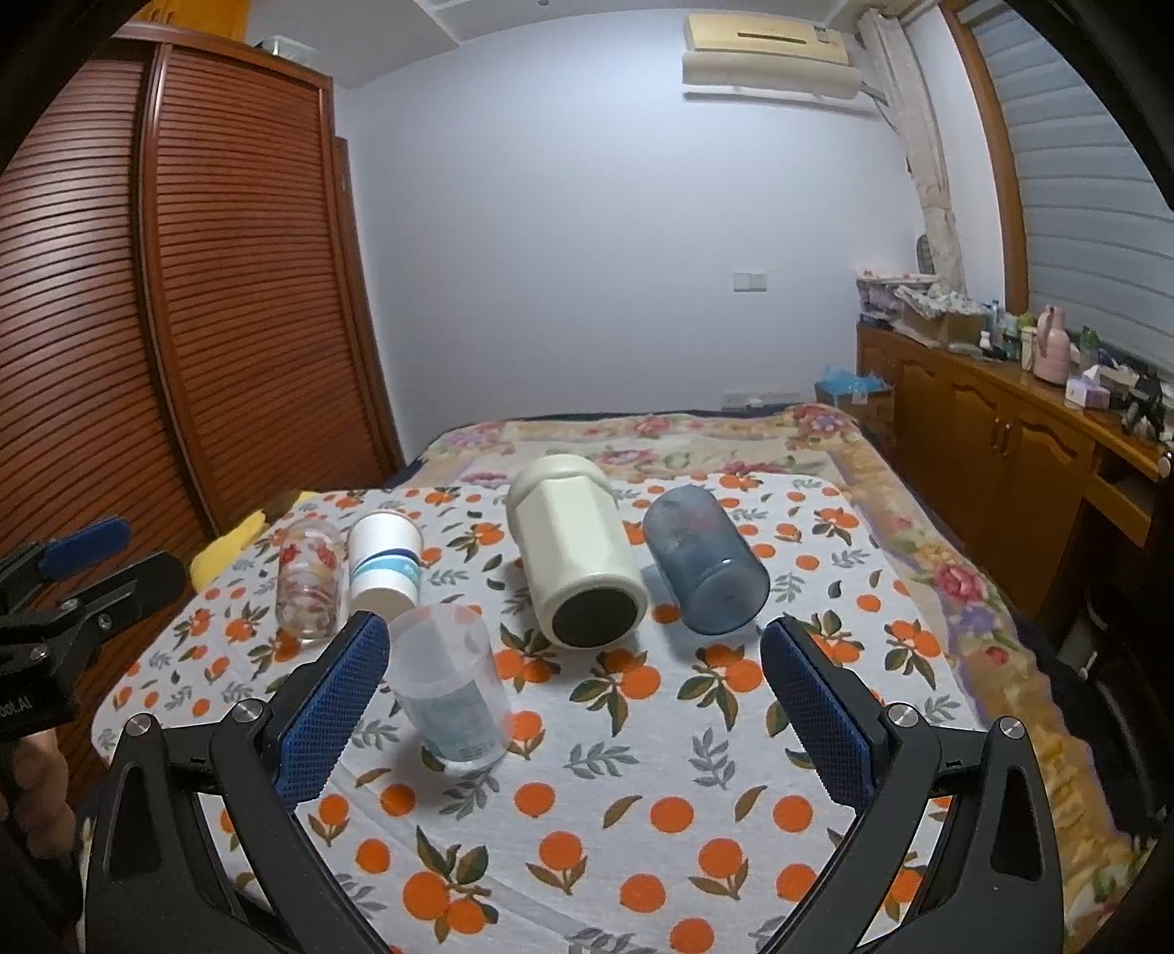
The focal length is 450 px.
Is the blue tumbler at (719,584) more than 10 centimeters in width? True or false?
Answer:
false
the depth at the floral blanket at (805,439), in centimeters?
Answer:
118.6 centimeters
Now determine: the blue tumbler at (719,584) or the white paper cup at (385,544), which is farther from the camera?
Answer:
the white paper cup
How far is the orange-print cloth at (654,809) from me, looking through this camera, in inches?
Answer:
7.0 inches
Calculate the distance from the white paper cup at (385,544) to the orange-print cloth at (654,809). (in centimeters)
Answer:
26.1 centimeters
